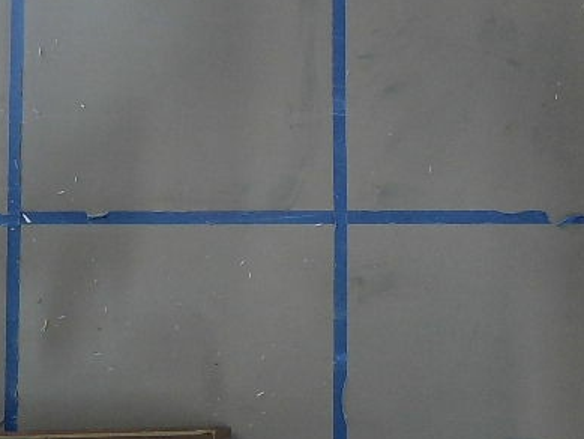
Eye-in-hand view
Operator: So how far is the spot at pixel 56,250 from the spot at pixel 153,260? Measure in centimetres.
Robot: 7.3cm
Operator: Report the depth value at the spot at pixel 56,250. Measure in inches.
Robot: 20.0in
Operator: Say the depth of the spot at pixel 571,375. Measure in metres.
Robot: 0.531m
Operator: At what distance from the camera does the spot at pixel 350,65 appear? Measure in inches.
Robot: 20.6in
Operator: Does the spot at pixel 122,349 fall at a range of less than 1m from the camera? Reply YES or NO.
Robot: YES
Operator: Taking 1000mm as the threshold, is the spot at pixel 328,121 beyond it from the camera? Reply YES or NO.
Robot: NO
